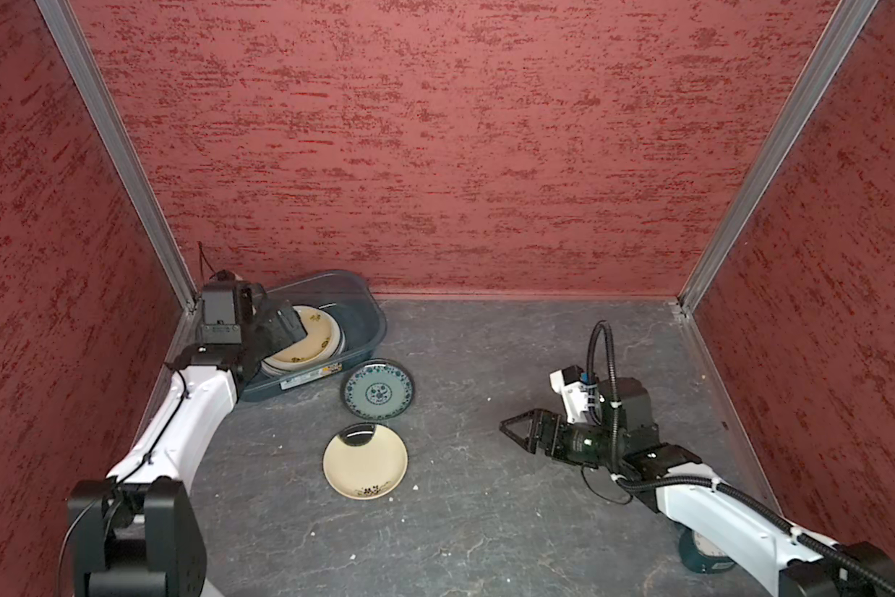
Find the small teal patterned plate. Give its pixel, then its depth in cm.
(379, 389), 107.6 cm
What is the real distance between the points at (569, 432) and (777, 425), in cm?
50.9
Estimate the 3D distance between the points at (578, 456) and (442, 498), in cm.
27.5
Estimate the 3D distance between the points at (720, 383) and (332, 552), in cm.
90.7
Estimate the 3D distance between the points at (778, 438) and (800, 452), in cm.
5.5
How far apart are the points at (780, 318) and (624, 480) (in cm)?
58.7
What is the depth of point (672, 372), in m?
1.119
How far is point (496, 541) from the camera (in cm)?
88.2
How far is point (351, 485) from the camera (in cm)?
93.0
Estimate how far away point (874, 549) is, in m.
0.453
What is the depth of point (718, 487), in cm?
56.2
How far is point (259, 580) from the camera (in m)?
0.834
